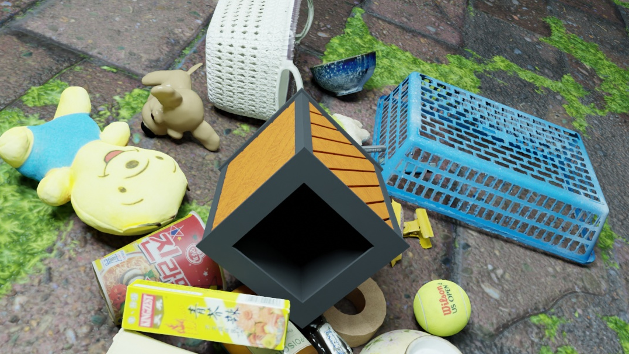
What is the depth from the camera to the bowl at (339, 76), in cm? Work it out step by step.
Edges: (313, 78), (376, 63)
Actual size across the line of sight ≈ 11.0 cm
Size in pixels = √((376 − 313)² + (78 − 63)²) = 65 px
Focal length ≈ 540 px
Depth = focal length × actual size ÷ size in pixels = 540 × 11.0 ÷ 65 = 91.4 cm
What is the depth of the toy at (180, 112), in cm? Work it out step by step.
Edges: (201, 62), (201, 144)
Actual size across the line of sight ≈ 11.2 cm
Size in pixels = 144 − 62 = 82 px
Depth = focal length × actual size ÷ size in pixels = 540 × 11.2 ÷ 82 = 73.8 cm
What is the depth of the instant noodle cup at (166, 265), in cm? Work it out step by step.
Edges: (107, 311), (222, 270)
Actual size across the line of sight ≈ 12.4 cm
Size in pixels = √((222 − 107)² + (311 − 270)²) = 122 px
Depth = focal length × actual size ÷ size in pixels = 540 × 12.4 ÷ 122 = 54.9 cm
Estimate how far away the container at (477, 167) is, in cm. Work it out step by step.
Edges: (375, 123), (608, 210)
Actual size across the line of sight ≈ 39.1 cm
Size in pixels = √((608 − 375)² + (210 − 123)²) = 249 px
Depth = focal length × actual size ÷ size in pixels = 540 × 39.1 ÷ 249 = 84.8 cm
